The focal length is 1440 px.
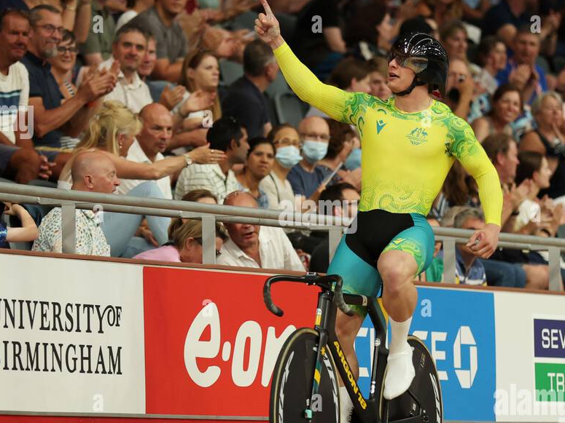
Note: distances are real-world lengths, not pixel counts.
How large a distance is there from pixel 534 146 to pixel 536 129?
76 cm

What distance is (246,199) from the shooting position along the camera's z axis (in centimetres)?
970

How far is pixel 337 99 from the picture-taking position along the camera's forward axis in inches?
272

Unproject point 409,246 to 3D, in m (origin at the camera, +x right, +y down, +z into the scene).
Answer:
(0.58, 0.16, 6.56)

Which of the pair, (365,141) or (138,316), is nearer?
(365,141)

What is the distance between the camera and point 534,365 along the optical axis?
10.3 metres

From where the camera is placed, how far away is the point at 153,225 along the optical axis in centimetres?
955

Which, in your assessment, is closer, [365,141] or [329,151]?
[365,141]

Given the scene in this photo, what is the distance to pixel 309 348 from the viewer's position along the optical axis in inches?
253

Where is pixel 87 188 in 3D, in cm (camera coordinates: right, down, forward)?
(-120, -14, 885)

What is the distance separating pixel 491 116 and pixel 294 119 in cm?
192

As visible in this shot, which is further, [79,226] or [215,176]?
[215,176]

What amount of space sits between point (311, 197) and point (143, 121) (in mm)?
1564

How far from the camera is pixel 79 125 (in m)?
10.3

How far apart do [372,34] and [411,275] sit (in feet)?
23.5

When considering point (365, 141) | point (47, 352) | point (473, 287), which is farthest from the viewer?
point (473, 287)

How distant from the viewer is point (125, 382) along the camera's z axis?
332 inches

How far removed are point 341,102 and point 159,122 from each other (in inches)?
131

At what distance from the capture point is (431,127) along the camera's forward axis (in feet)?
22.3

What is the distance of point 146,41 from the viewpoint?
1091cm

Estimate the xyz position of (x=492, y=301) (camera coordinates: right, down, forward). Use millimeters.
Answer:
(1486, 634, 10141)

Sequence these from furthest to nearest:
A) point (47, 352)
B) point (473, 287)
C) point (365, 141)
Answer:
point (473, 287) > point (47, 352) > point (365, 141)

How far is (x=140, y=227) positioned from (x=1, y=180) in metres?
1.04
